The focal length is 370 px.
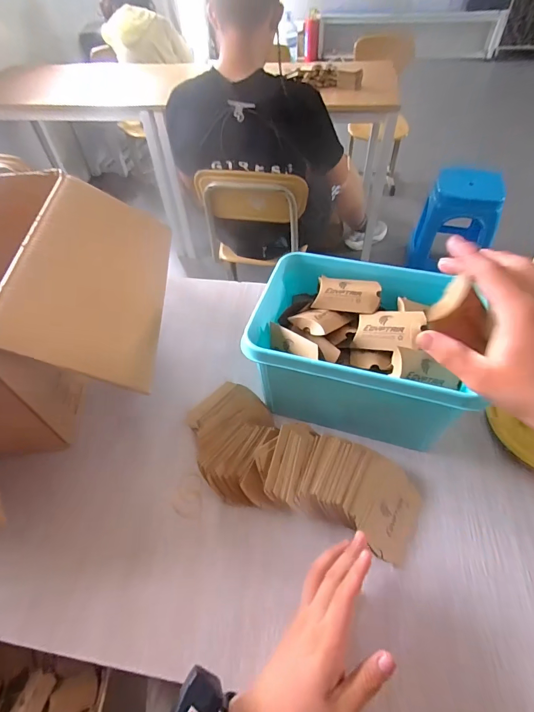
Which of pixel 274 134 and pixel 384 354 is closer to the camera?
pixel 384 354

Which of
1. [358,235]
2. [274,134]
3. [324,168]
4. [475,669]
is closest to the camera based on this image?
[475,669]

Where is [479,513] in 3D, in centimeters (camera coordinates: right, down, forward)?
(25.9, 19.3, 44.9)

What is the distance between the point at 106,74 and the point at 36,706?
7.981ft

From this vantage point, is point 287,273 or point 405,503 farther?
point 287,273

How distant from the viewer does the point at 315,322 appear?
454mm

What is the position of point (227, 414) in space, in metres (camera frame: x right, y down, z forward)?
(-0.055, 0.081, 0.512)

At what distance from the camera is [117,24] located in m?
1.935

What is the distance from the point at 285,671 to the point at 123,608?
194 mm

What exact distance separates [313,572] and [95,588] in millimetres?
250

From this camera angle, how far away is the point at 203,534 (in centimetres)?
43.9

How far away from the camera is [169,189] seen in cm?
179.8

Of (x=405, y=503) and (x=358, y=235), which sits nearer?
(x=405, y=503)

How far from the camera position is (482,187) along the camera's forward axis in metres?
1.475

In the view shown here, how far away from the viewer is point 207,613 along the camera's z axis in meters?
0.395

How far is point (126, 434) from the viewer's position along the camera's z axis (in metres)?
0.531

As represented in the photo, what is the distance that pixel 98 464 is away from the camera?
0.499m

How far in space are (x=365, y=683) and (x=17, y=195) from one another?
3.747ft

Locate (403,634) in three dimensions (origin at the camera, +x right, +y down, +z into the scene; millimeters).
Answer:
(140, 285, 377)

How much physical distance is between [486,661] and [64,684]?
2.485 ft

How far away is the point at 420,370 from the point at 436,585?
235 mm

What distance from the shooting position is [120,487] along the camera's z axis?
0.478 metres

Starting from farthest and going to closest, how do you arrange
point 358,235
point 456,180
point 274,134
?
point 358,235, point 456,180, point 274,134
